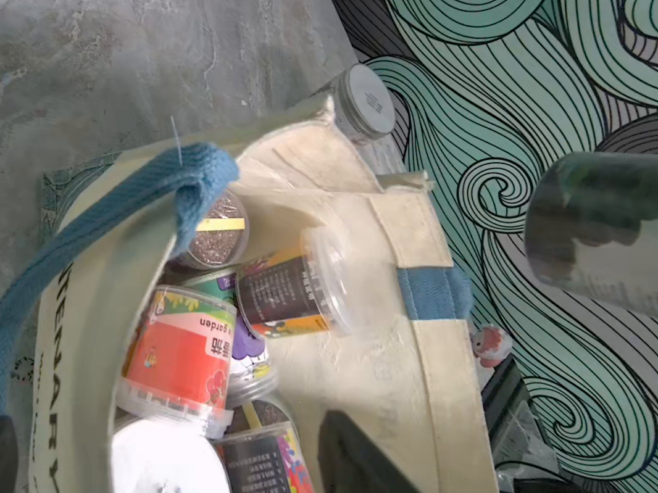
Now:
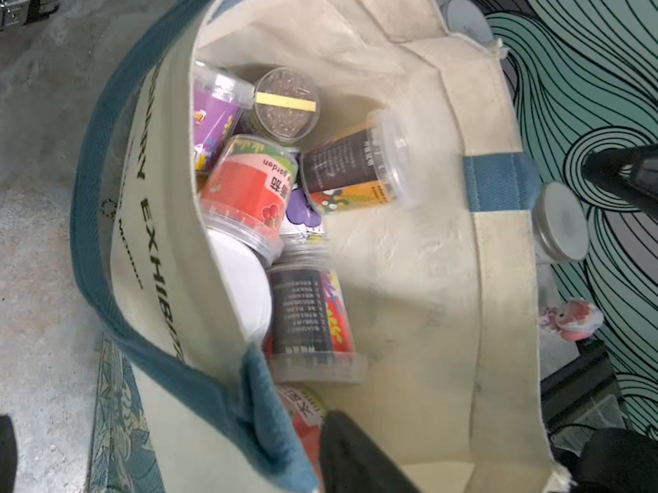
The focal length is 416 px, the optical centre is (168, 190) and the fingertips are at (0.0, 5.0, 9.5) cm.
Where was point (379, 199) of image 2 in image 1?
[322, 327]
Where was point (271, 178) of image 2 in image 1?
[212, 339]
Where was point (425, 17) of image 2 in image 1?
[359, 178]
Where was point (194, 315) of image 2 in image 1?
out of view
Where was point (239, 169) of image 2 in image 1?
[175, 335]
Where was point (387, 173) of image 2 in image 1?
[326, 299]
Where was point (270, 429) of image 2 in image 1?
out of view
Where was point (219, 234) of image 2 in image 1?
[160, 426]
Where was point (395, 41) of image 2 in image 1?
[326, 189]
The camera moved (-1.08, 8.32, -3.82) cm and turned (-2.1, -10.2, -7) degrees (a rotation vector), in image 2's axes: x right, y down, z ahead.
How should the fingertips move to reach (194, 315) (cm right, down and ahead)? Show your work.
Match in image 1: out of view, so can't triangulate
Depth ≈ 13.2 cm
Right of the camera ≈ 0.8 cm
Down from the camera ≈ 3.7 cm
From the fingertips = (right, down, depth) − fingertips = (0.8, 3.7, 13.2) − (0.0, 5.0, 9.5) = (0.8, -1.3, 3.7) cm
Between the fingers? no
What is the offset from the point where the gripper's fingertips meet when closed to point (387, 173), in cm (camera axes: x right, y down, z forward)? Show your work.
Match in image 1: (326, 299)
Lens distortion: small
With the camera's turn undone = (326, 299) rotated by (2.1, 10.2, 7) degrees = (400, 316)
Shift in y = 316 − 173 = 143 px
Pixels from centre = 316 − 190 = 126 px
Depth = (focal length × move down − pixels from centre × move ahead) / shift = (416 × 8.32 − 126 × (-3.82)) / 143 = (3461.12 − (-481.32)) / 143 = 3942.44 / 143 = 27.6 cm
Right of the camera = (x − centre x) × depth / focal length = (387 − 168) × 27.6 / 416 = 14.5 cm
Down from the camera = (y − centre y) × depth / focal length = (173 − 190) × 27.6 / 416 = -1.1 cm
From the fingertips = (right, down, depth) − fingertips = (14.5, -1.1, 27.6) − (0.0, 5.0, 9.5) = (14.5, -6.1, 18.1) cm
Between the fingers? no
